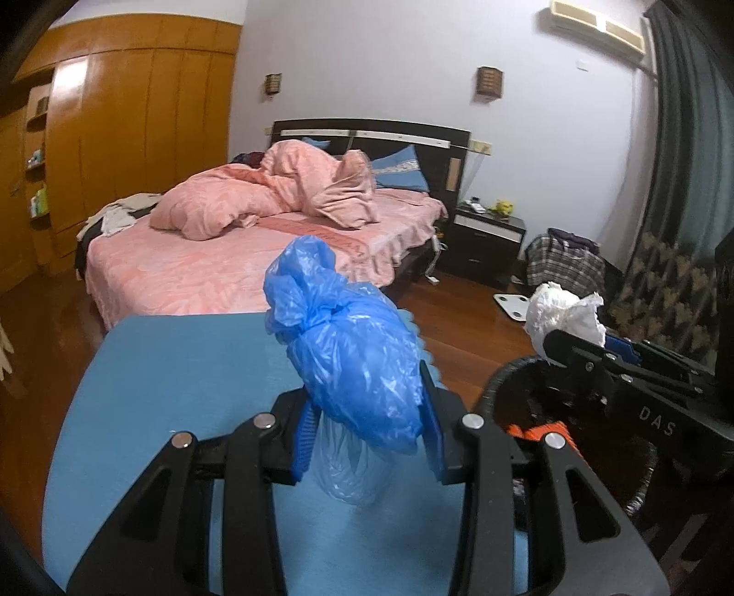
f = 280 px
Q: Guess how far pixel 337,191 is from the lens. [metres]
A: It's 1.073 m away.
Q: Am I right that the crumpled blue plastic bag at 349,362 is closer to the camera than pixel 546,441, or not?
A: nope
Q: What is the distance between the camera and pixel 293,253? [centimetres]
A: The depth is 10.6 cm.
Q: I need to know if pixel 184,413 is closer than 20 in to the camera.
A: yep
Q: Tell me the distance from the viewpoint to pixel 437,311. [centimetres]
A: Estimated at 153.6 cm.
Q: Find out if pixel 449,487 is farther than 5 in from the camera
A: yep
